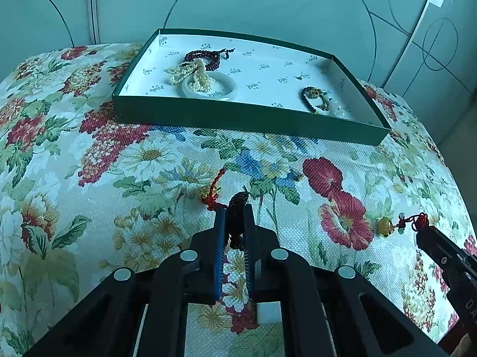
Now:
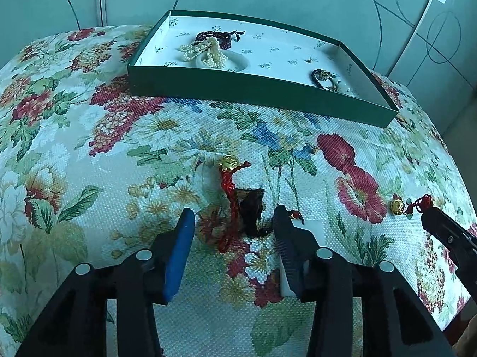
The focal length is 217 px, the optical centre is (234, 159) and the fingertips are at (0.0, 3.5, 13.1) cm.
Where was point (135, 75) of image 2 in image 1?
[120, 105]
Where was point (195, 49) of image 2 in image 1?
[182, 71]
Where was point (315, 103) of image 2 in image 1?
[302, 127]
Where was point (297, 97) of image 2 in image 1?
[283, 122]
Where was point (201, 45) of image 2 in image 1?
[188, 67]
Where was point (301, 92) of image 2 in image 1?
[287, 118]
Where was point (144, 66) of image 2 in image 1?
[129, 96]
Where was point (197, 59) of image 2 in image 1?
[183, 82]
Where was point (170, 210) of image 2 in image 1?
[152, 242]
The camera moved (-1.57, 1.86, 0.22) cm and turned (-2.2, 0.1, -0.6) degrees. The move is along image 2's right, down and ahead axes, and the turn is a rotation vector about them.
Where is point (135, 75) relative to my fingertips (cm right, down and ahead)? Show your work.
Same point in image 1: (120, 105)
Lens distortion: too large to triangulate
Depth ~ 17.7 cm
Right of the camera ~ -9.3 cm
Down from the camera ~ -7.8 cm
Offset = (right, down, depth) - fingertips = (-9.3, -7.8, 17.7) - (0.0, 3.5, 13.1) = (-9.3, -11.3, 4.6) cm
If I closed now, would that point be between the fingertips? no
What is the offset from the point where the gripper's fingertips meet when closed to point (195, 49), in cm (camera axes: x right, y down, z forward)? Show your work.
Same point in image 1: (182, 71)
Lens distortion: large, but it has little effect on this depth
Corrected for the turn = (182, 71) rotated by (2.2, -0.1, 0.6) degrees = (182, 61)
Shift in x = 182 - 195 = -13 px
Pixels from centre = 182 - 234 = -52 px
Depth = (focal length * move right - pixels from centre * move ahead) / shift = (217 * (-1.57) - (-52) * 0.22) / (-13) = (-340.69 - (-11.44)) / (-13) = -329.25 / (-13) = 25.3 cm
Right of the camera ~ -5.1 cm
Down from the camera ~ -14.3 cm
Offset = (right, down, depth) - fingertips = (-5.1, -14.3, 25.3) - (0.0, 3.5, 13.1) = (-5.1, -17.8, 12.2) cm
If I closed now, would that point be between the fingertips? no
